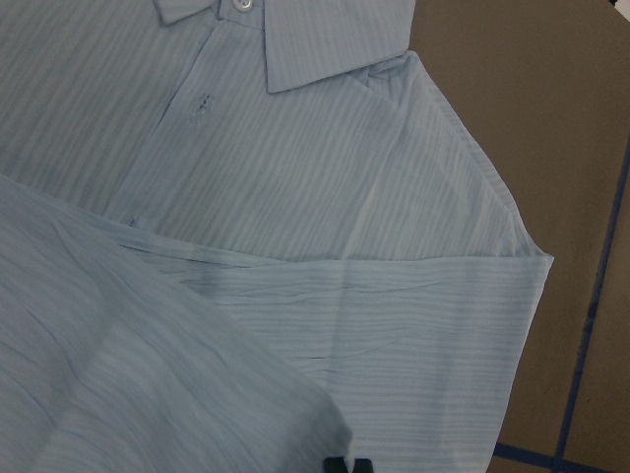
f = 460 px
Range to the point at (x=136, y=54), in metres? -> 0.237 metres.
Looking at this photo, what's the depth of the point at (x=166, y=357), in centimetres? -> 20.1 centimetres.
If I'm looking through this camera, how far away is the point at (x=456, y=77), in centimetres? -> 33.4 centimetres.
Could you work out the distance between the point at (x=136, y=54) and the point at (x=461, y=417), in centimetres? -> 30.0 centimetres.
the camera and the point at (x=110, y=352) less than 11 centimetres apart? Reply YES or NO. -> NO.
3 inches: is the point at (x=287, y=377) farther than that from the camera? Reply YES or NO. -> YES.
